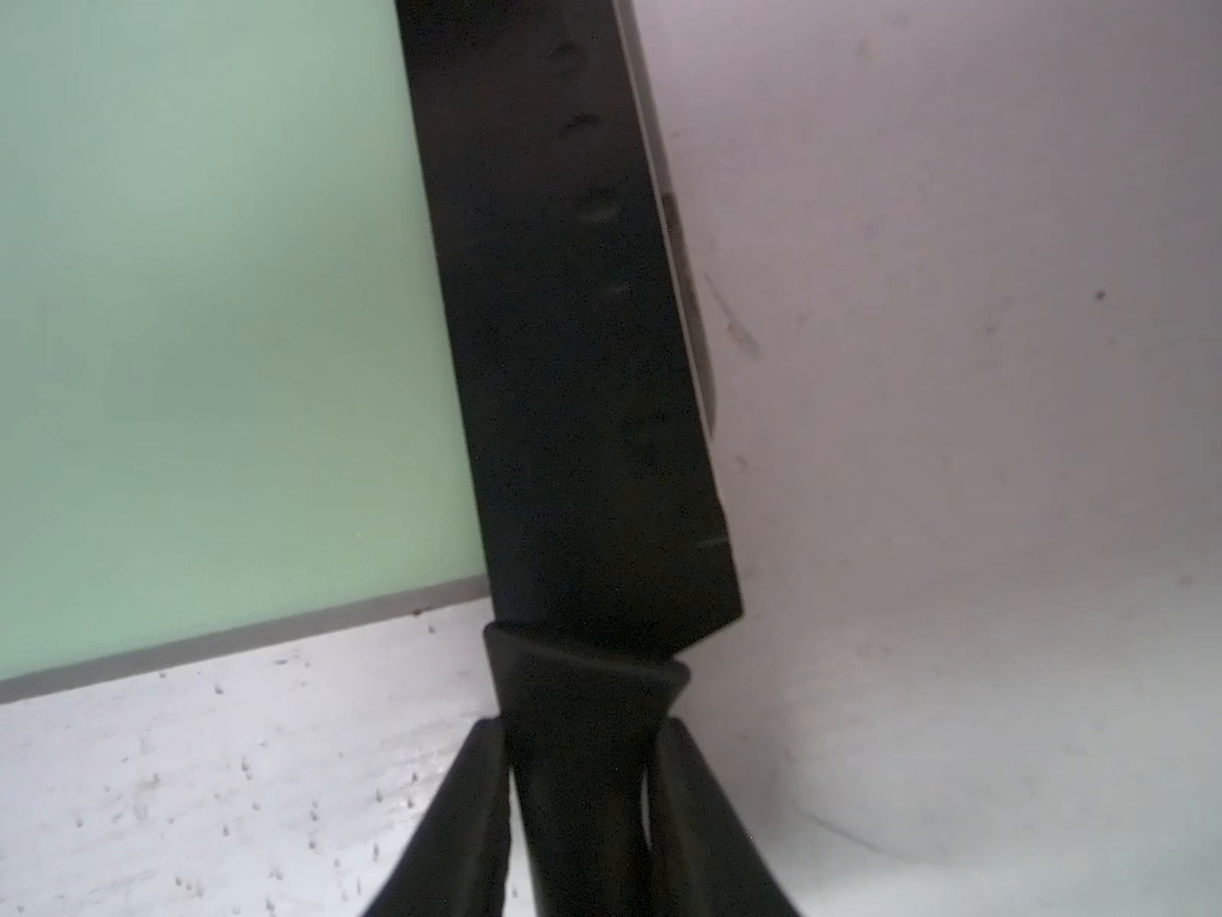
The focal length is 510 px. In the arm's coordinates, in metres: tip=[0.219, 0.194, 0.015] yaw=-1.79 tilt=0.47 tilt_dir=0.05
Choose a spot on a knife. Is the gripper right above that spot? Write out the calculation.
Knife: at (578, 356)
Going straight down, the gripper lands at: (573, 749)
Gap right in the image ≈ 0.000 m
Gap up in the image ≈ 0.068 m
Image right, in the arm's axes = (cos(yaw), sin(yaw)) = (cos(-1.79), sin(-1.79)) = (-0.217, -0.976)
Image up, in the arm's axes = (-sin(yaw), cos(yaw)) = (0.976, -0.217)
Move = gap right × image right + gap up × image up = 0.000 × (-0.217, -0.976) + 0.068 × (0.976, -0.217) = (0.066, -0.015) m
Goal = tip + move = (0.219, 0.194) + (0.066, -0.015) = (0.285, 0.179) m
Length of the move = √(0.066² + (-0.015)²) = 0.068 m
Lined up (within 0.02 m)? 0.068 ≥ 0.02, so no
